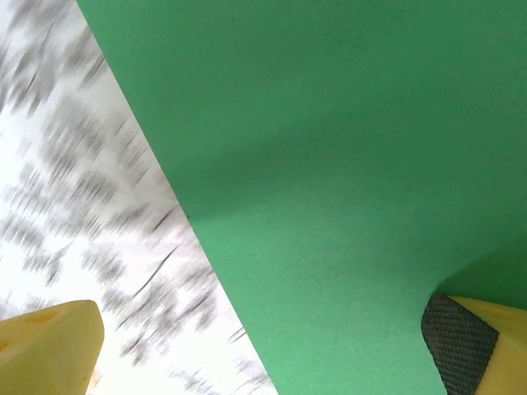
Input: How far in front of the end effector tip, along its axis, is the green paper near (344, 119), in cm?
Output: Roughly 1.2 centimetres.
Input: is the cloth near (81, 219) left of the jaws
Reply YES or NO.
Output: YES.
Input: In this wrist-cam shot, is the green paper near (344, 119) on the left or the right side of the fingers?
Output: Right.
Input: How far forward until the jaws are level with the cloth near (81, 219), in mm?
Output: Roughly 38 millimetres.
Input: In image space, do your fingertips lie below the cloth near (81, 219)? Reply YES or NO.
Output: YES.
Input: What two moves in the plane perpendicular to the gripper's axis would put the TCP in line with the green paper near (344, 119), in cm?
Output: Right by 1.8 centimetres / up by 5.0 centimetres.
